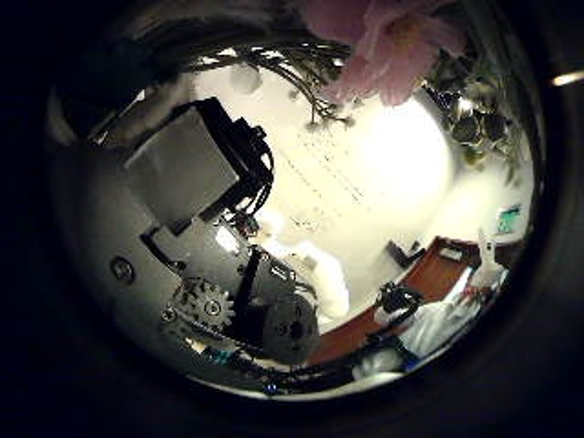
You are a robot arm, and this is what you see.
<question>Tell me the distance from the viewpoint to pixel <409, 196>. Use inches.</question>
<answer>42.7</answer>
<question>Tell me the distance from the viewpoint to pixel <307, 230>. Use inches.</question>
<answer>42.1</answer>
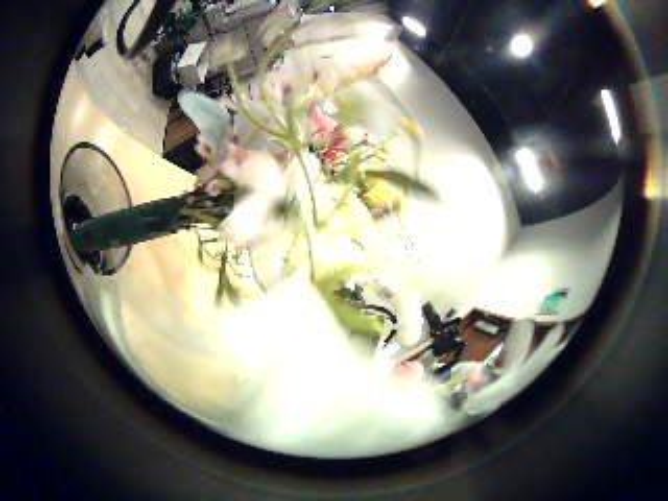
<question>Tell me the distance from the viewpoint to pixel <476, 159>. Use inches.</question>
<answer>60.0</answer>
<question>Tell me the distance from the viewpoint to pixel <441, 226>. Use inches.</question>
<answer>50.3</answer>
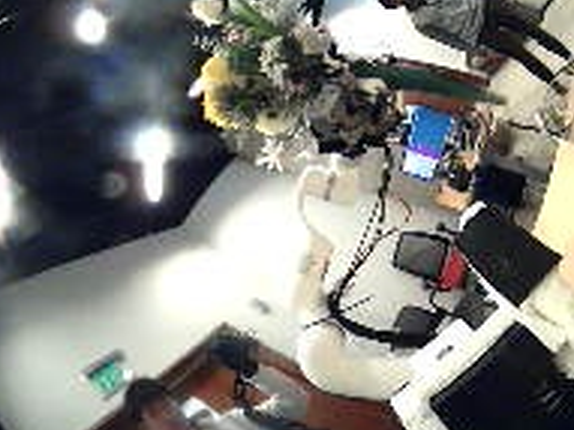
<question>Tell me the distance from the viewpoint to pixel <329, 106>. Use inches.</question>
<answer>9.2</answer>
<question>Tell me the distance from the viewpoint to pixel <413, 10>. Use inches.</question>
<answer>42.6</answer>
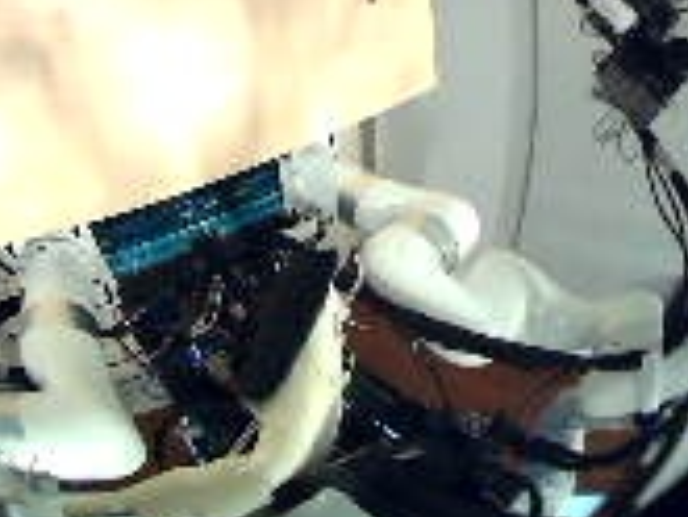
<question>Tell me the distance from the viewpoint to pixel <314, 47>. Use inches.</question>
<answer>16.3</answer>
<question>Tell me the distance from the viewpoint to pixel <106, 248>. Use inches.</question>
<answer>17.0</answer>
